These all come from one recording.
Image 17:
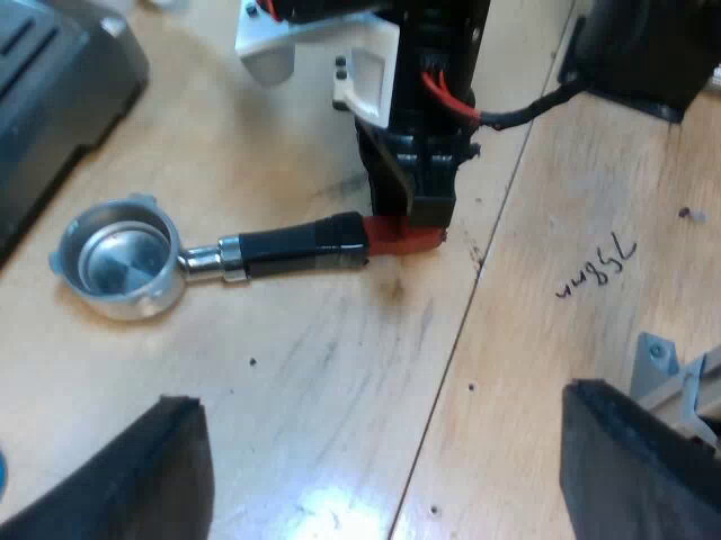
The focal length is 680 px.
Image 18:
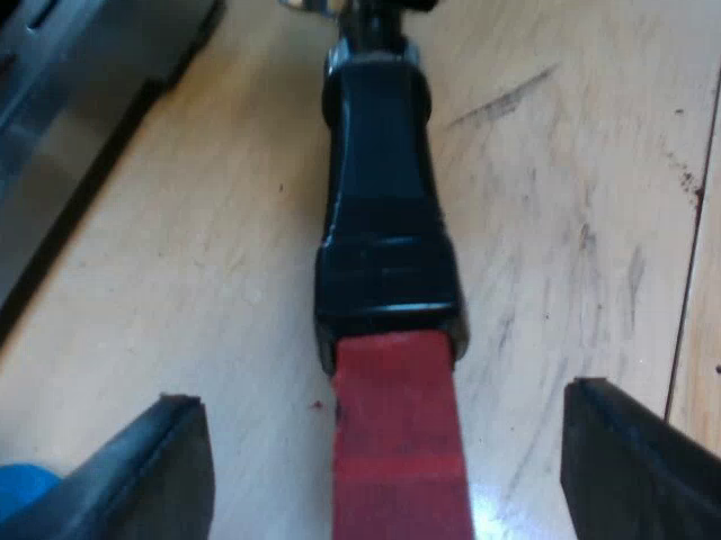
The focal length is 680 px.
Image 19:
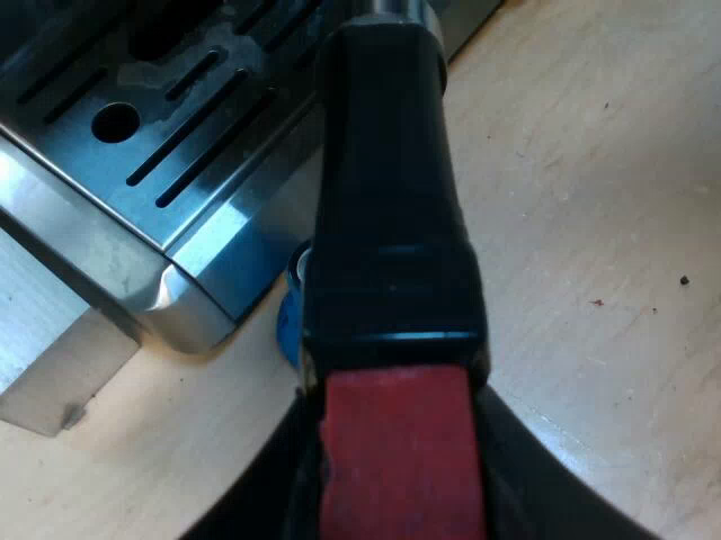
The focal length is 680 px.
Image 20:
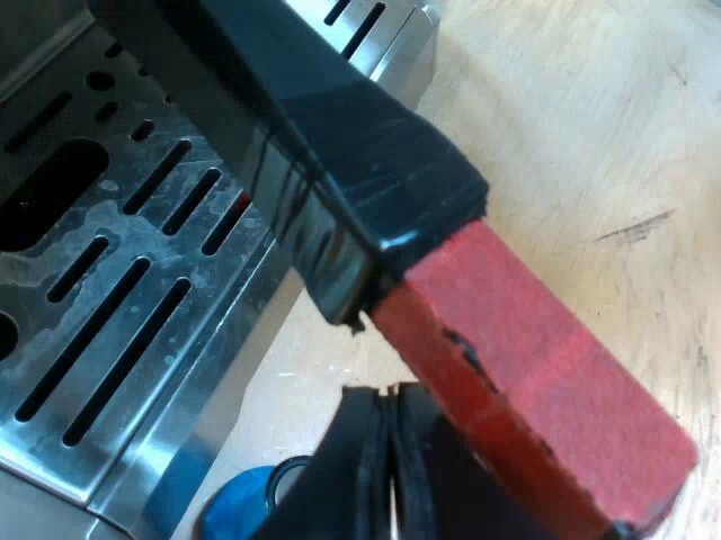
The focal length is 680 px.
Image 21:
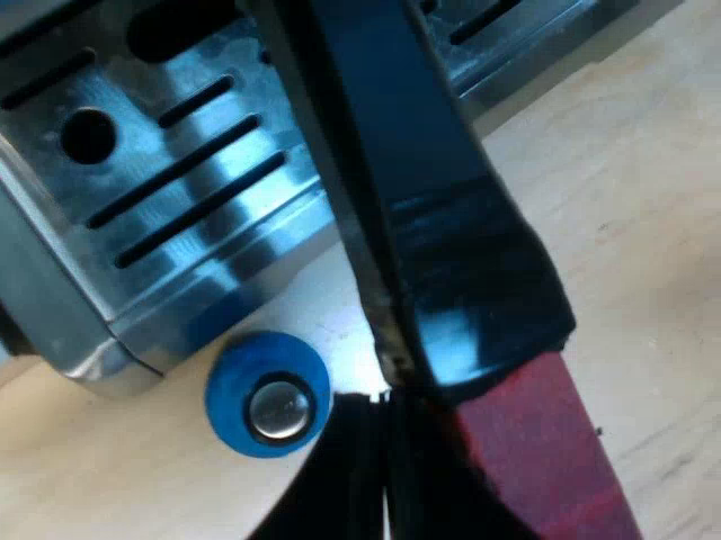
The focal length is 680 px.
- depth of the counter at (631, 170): 0.331 metres
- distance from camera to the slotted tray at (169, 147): 0.227 metres
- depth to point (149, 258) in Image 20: 0.237 metres
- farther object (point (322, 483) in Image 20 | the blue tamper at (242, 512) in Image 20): The blue tamper at (242, 512) in Image 20
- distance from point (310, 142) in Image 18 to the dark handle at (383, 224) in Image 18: 0.198 metres
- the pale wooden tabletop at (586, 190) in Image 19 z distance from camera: 0.315 metres
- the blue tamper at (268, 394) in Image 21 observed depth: 0.263 metres
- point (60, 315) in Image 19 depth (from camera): 0.248 metres
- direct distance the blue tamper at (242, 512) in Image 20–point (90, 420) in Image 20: 0.063 metres
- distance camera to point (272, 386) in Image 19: 0.286 metres
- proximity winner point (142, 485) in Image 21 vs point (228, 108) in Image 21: Point (228, 108) in Image 21
